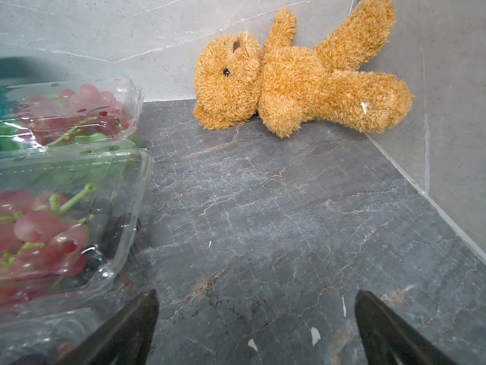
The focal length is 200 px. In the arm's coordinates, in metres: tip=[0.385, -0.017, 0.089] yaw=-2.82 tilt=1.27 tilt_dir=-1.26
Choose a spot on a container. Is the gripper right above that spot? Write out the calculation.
Container: pixel (69, 112)
Where the gripper would land: (256, 341)
Gap right in the image: about -0.199 m
Gap up in the image: about 0.164 m
Image right, in the arm's axes = (cos(yaw), sin(yaw)) = (cos(-2.82), sin(-2.82)) = (-0.949, -0.316)
Image up, in the arm's axes = (-sin(yaw), cos(yaw)) = (0.316, -0.949)
Move = gap right * image right + gap up * image up = -0.199 * (-0.949, -0.316) + 0.164 * (0.316, -0.949) = (0.241, -0.093) m
Target = tip + move = (0.385, -0.017) + (0.241, -0.093) = (0.626, -0.110) m
Distance to move = sqrt(0.241^2 + (-0.093)^2) = 0.258 m
Lined up (within 0.02 m)? 0.258 >= 0.02, so no
